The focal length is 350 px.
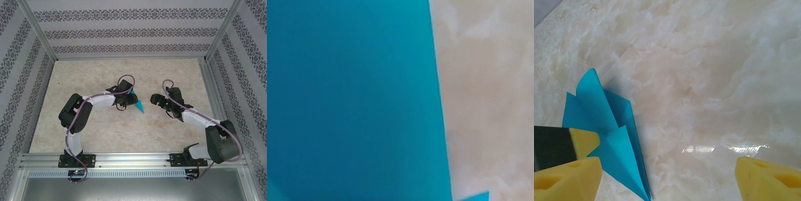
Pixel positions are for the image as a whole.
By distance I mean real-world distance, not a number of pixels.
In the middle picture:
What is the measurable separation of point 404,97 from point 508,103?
0.05 metres

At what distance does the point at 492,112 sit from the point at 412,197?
5.0cm

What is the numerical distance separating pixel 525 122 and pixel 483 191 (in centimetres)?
3.7

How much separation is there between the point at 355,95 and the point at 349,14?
1.00 inches

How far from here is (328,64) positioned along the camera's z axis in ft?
0.36

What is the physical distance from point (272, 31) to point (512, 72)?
101mm

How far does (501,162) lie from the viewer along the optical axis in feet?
0.51

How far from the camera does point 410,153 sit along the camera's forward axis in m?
0.13

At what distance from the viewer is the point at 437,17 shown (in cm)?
13.2

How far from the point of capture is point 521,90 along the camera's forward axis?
0.524 ft

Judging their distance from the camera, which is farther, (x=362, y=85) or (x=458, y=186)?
(x=458, y=186)

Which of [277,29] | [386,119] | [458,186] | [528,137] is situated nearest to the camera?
[277,29]

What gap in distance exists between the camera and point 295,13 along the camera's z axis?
103mm

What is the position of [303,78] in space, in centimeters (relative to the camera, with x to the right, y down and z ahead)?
(-2.9, -0.7, 10.6)

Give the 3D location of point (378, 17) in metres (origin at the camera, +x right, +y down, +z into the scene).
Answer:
(-0.007, -0.027, 0.119)

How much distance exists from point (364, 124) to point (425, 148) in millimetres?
28

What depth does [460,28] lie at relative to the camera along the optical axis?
0.453 ft

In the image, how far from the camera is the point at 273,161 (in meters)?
0.10

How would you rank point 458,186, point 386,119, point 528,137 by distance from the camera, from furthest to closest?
1. point 528,137
2. point 458,186
3. point 386,119

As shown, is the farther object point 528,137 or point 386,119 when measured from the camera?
point 528,137

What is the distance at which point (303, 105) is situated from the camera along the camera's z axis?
0.348 ft

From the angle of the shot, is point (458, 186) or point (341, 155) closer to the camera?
point (341, 155)

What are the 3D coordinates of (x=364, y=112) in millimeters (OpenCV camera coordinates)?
(-12, 4, 118)
